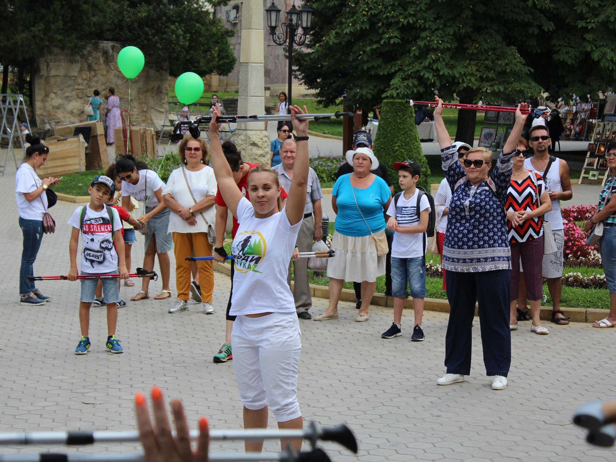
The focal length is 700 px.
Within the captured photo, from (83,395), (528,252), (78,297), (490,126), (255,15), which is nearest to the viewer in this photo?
(83,395)

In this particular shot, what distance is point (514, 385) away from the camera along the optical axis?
600 centimetres

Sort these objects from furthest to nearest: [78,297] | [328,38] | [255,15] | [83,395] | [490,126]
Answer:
[490,126]
[328,38]
[255,15]
[78,297]
[83,395]

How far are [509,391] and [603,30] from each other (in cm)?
1749

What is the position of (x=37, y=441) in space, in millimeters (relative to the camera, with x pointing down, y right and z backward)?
(533, -686, -1790)

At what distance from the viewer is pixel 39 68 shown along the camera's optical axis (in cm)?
2762

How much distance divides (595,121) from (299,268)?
90.2 ft

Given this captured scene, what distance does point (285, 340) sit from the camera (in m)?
4.00

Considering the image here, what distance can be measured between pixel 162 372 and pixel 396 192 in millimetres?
4603

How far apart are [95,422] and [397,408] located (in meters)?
2.28

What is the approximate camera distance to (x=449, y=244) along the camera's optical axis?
5996 millimetres

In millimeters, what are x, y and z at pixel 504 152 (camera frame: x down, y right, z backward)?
(-646, 1624, -5780)

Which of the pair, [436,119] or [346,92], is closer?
[436,119]

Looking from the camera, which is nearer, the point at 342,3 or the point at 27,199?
the point at 27,199

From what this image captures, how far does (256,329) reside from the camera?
4.02m

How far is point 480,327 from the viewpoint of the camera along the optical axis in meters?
5.99

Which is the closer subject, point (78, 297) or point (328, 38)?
point (78, 297)

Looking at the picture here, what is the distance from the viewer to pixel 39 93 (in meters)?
28.1

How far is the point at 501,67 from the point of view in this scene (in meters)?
19.8

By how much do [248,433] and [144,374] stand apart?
4.73 metres

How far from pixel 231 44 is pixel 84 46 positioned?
21180 millimetres

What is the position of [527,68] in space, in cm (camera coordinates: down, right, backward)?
(-471, 637, -2031)

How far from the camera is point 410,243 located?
759 centimetres
